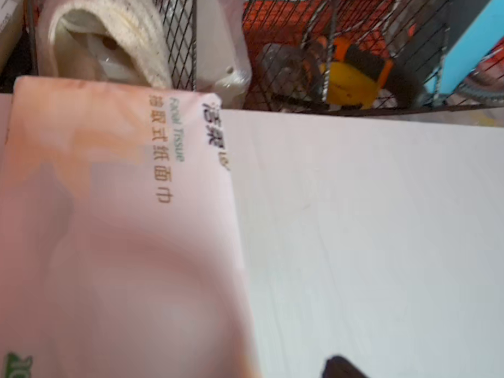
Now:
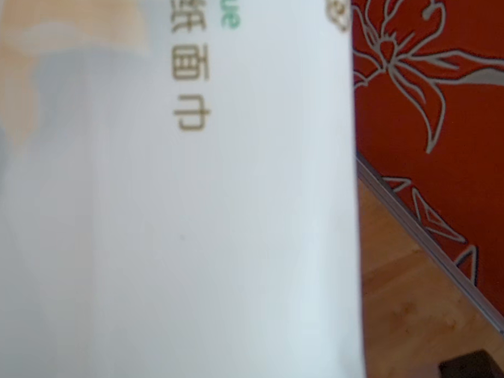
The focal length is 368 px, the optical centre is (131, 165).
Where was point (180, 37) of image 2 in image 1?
moved
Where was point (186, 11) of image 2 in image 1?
moved
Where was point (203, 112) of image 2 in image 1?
moved
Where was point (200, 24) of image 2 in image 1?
moved
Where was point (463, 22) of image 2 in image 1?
out of view
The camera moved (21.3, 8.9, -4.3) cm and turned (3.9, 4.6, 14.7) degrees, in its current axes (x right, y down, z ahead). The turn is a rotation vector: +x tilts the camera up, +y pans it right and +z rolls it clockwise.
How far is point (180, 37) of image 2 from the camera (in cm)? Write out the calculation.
Same point in image 1: it moved, so can't triangulate
Depth by eye ≈ 5.9 cm
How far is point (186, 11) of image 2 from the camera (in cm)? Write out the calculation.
Same point in image 1: it moved, so can't triangulate
Depth by eye ≈ 6.0 cm
